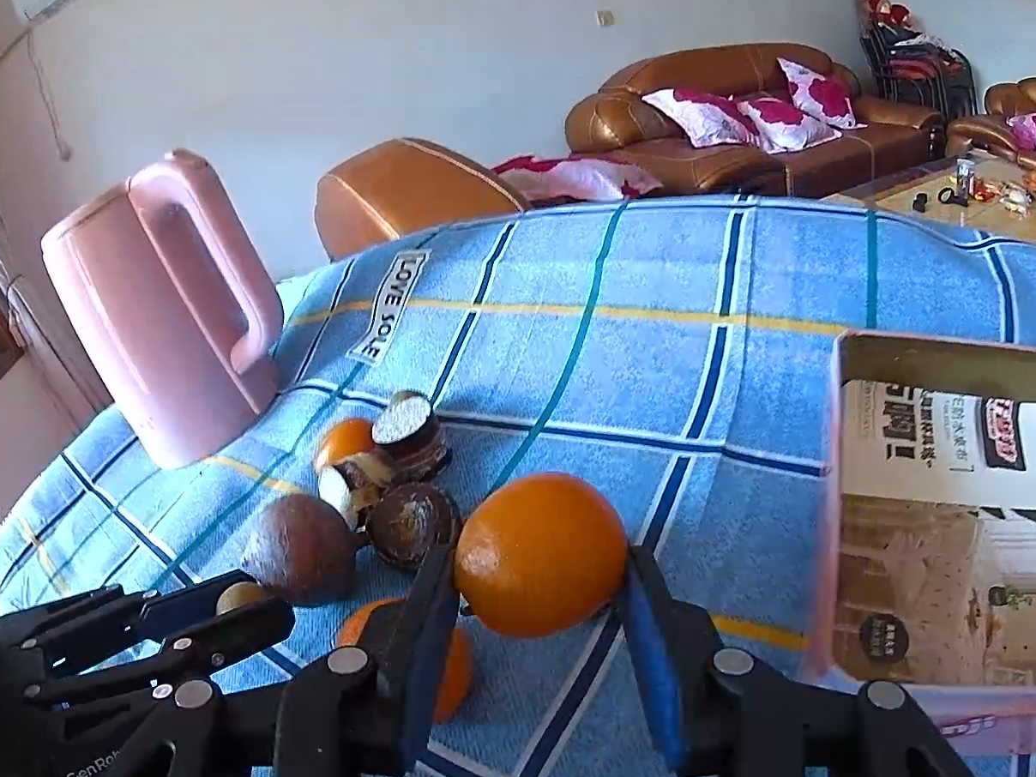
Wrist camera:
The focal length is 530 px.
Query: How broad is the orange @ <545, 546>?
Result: 3.7 centimetres.
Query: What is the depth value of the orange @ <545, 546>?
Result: 10.3 centimetres.
